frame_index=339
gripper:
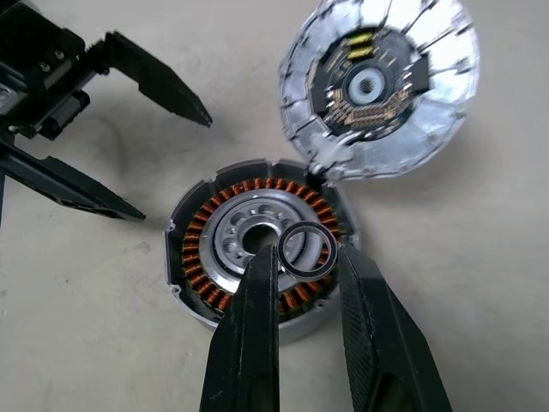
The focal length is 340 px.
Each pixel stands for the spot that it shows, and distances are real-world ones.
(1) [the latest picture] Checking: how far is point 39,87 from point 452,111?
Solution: Approximately 19.6 centimetres.
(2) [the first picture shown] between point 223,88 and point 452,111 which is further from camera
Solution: Point 223,88.
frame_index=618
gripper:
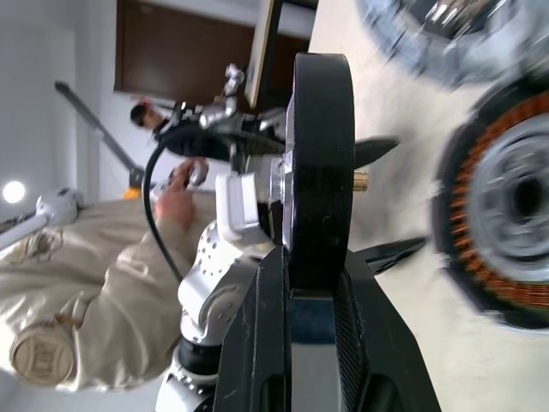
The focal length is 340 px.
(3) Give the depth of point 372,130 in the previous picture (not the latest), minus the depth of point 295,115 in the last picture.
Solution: 7.7 centimetres.
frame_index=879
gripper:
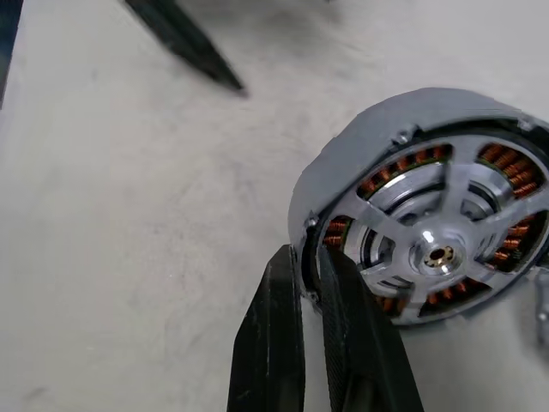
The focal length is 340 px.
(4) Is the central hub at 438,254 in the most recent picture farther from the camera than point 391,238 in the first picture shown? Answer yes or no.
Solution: No.
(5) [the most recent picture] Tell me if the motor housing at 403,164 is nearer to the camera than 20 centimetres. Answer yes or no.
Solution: Yes.
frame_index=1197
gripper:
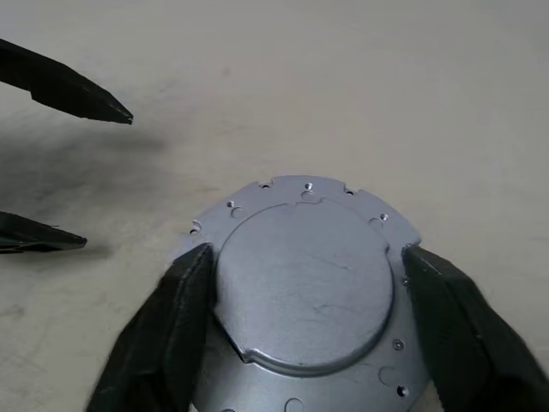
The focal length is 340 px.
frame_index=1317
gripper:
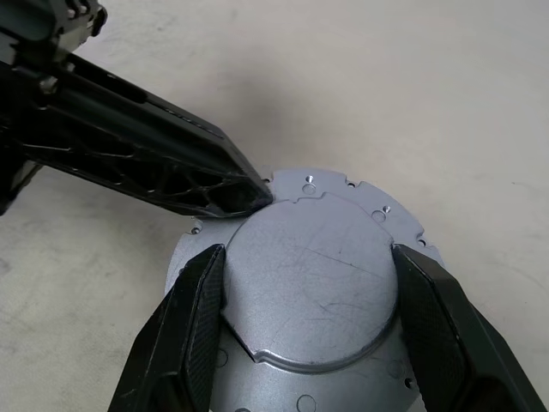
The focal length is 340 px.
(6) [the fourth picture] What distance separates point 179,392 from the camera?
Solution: Approximately 6.9 centimetres.
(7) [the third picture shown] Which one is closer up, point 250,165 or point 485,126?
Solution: Point 485,126.
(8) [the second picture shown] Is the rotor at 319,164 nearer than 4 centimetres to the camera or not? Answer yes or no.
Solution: No.
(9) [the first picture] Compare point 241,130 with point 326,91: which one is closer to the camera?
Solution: Point 326,91.
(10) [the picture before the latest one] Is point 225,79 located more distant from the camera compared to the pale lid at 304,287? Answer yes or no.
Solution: Yes.
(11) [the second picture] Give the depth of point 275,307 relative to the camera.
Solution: Approximately 7.1 centimetres.
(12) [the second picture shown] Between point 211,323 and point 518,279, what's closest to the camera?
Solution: Point 518,279.
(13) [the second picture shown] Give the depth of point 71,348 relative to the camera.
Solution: Approximately 63.6 centimetres.
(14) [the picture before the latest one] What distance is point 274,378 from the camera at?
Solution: Approximately 8.4 centimetres.
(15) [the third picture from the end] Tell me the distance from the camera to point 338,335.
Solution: Approximately 6.7 centimetres.
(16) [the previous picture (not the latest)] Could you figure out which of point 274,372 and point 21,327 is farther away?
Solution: Point 21,327.
